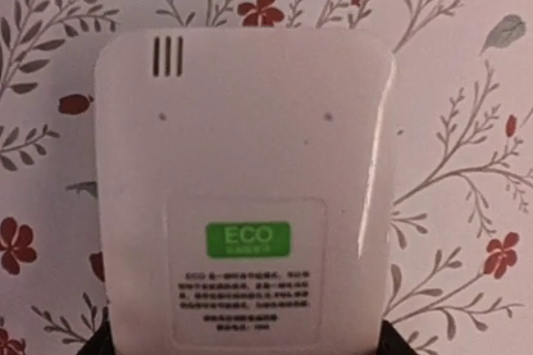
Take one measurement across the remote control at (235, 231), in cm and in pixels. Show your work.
Real span ≈ 5.4 cm
Edge pixels: (101, 231), (387, 231)
Span in pixels = 387 − 101 = 286 px
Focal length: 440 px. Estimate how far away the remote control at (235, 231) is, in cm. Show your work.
Distance from the camera = focal length × real span ÷ span in pixels = 440 × 5.4 ÷ 286 = 8.3 cm
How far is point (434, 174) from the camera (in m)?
0.136
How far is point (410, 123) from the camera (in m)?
0.136
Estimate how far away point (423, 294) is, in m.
0.134
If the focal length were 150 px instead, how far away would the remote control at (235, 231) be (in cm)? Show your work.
Distance from the camera = focal length × real span ÷ span in pixels = 150 × 5.4 ÷ 286 = 2.8 cm
